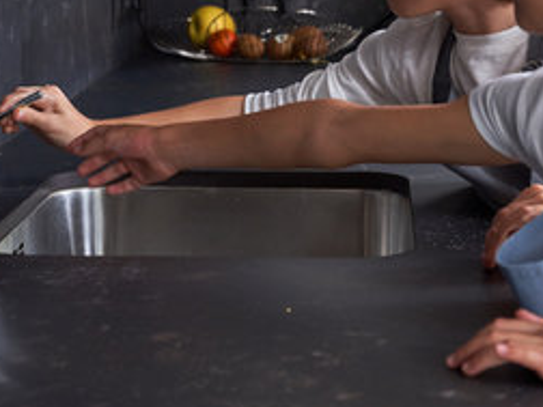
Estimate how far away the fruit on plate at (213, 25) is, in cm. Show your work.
Edge pixels: (190, 40), (233, 16)
Real span ~ 10.2 cm
Span in the image = sqrt((233 - 190)**2 + (40 - 16)**2) = 49 px
Focal length ~ 1270 px
Depth = focal length * real span / span in the image = 1270 * 10.2 / 49 = 264.4 cm
